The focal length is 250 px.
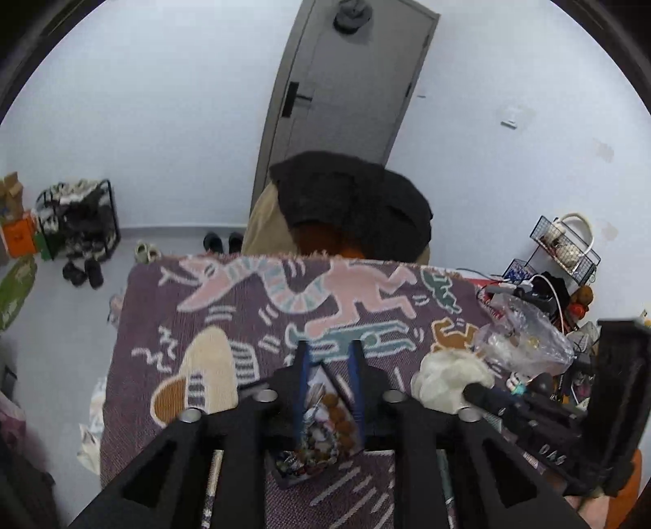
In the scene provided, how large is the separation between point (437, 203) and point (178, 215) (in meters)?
1.645

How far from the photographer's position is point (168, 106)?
3.087 ft

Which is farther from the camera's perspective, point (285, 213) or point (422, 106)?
point (422, 106)

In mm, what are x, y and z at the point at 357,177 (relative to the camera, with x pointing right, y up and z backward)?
(80, 282, -626)

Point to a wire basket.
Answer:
(566, 244)

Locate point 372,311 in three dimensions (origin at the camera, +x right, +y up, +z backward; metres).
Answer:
(0.080, -0.052, -0.448)

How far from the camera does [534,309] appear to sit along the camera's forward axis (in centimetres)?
43.8

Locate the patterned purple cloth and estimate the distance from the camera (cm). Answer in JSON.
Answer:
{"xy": [244, 309], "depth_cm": 37.3}

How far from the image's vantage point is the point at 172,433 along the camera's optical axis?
0.055 meters

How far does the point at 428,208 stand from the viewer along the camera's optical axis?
28.32 inches

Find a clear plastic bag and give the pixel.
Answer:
(525, 334)

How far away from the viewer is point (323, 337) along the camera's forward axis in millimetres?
377

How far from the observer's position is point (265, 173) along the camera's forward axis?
4.813ft

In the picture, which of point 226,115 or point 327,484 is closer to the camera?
point 327,484

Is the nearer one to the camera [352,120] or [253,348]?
[253,348]

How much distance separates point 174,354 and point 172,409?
78 mm

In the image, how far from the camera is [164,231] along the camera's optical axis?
1486mm

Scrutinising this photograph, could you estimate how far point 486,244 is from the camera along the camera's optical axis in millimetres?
971

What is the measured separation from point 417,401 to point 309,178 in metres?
0.596

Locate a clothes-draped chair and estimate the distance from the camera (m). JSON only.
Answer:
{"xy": [350, 204], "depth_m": 0.631}

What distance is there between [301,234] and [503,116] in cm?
110.2
